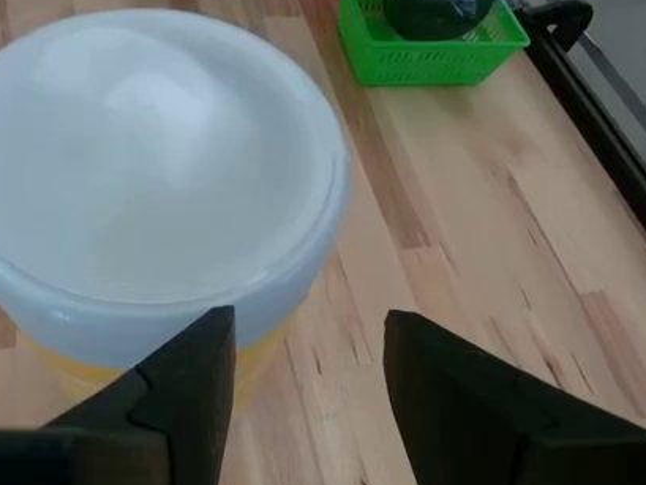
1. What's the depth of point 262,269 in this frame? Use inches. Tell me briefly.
That's 4.7 inches.
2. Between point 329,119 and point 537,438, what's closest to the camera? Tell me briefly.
Point 537,438.
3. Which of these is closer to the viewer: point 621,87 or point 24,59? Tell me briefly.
point 24,59
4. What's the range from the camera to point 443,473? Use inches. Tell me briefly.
Somewhere near 3.2 inches.
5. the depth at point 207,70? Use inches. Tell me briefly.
Point 207,70 sits about 5.7 inches away.
